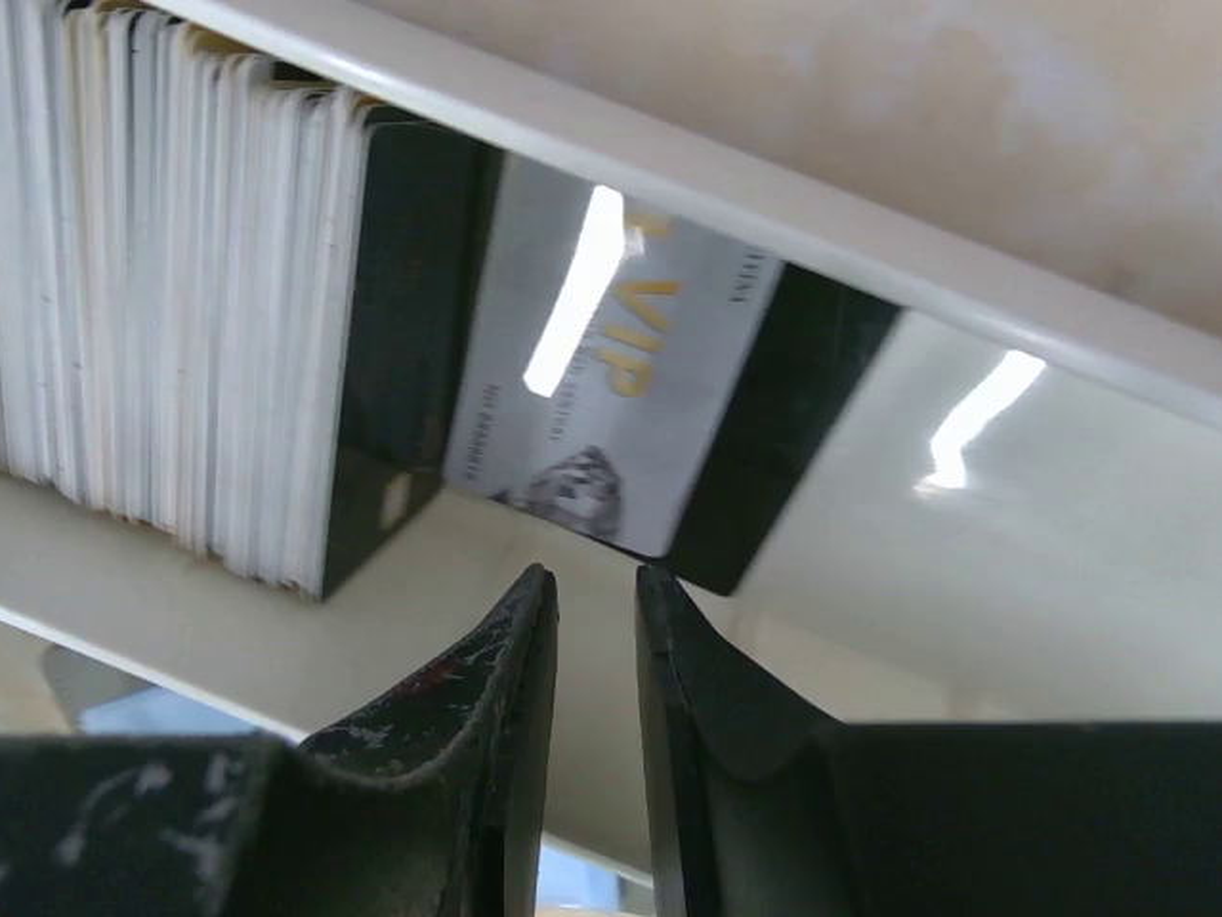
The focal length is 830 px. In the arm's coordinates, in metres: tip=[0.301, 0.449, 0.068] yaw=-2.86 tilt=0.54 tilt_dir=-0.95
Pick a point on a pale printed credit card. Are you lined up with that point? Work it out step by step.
Pale printed credit card: pixel (583, 457)
Spot straight below the gripper: (636, 493)
Error right in the picture ~ -0.012 m
Error up in the picture ~ 0.009 m
Picture right, in the arm's axes = (cos(yaw), sin(yaw)) = (cos(-2.86), sin(-2.86)) = (-0.961, -0.278)
Picture up, in the arm's axes = (-sin(yaw), cos(yaw)) = (0.278, -0.961)
Move = error right * picture right + error up * picture up = -0.012 * (-0.961, -0.278) + 0.009 * (0.278, -0.961) = (0.014, -0.005) m
Goal = tip + move = (0.301, 0.449) + (0.014, -0.005) = (0.315, 0.444) m
Distance to move = sqrt(0.014**2 + (-0.005)**2) = 0.015 m
Lined up (within 0.02 m)? 0.015 < 0.02, so yes
